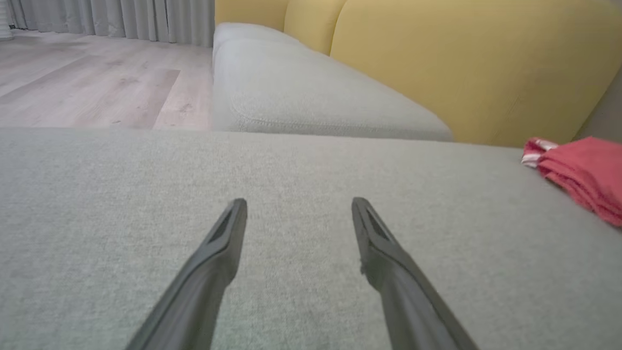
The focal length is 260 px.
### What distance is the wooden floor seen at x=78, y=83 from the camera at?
The wooden floor seen at x=78, y=83 sits about 137.8 cm away.

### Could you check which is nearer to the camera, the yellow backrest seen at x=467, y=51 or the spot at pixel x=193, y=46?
It's the yellow backrest seen at x=467, y=51.

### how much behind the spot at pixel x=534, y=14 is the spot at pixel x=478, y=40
About 10.3 cm.

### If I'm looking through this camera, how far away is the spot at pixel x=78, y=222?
I'd estimate 14.6 cm.

